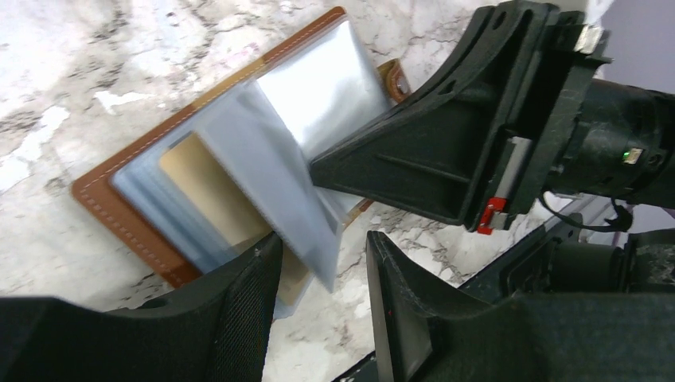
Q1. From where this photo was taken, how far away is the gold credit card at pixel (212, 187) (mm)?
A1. about 146 mm

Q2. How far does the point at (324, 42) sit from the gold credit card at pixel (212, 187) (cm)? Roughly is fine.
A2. about 9 cm

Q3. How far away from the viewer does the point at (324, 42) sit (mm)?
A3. about 174 mm

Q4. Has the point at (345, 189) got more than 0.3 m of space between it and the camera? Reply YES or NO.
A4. NO

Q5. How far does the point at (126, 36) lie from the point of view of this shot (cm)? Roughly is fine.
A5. about 14 cm

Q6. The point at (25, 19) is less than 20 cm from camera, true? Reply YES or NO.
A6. YES

